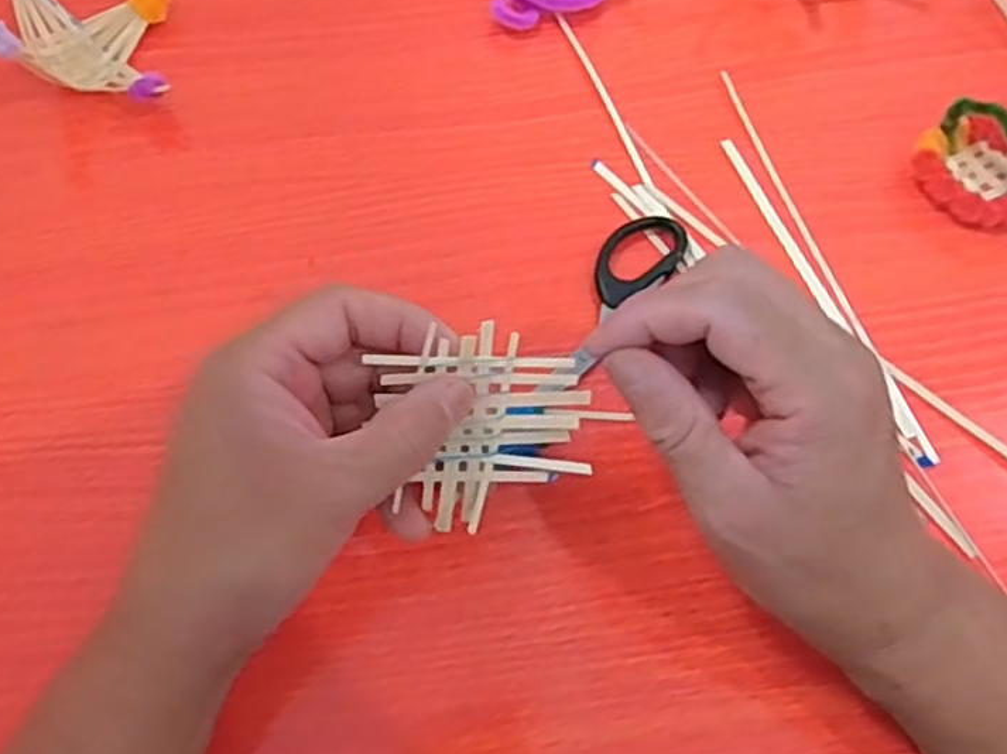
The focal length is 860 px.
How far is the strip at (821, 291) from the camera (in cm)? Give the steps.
Opposite edges: (730, 140), (932, 466)
Actual size ≈ 16.9 cm
Size in pixels = √((932 - 730)² + (466 - 140)²) = 384 px
Distance = focal length × actual size / size in pixels = 860 × 16.9 / 384 = 37.8 cm
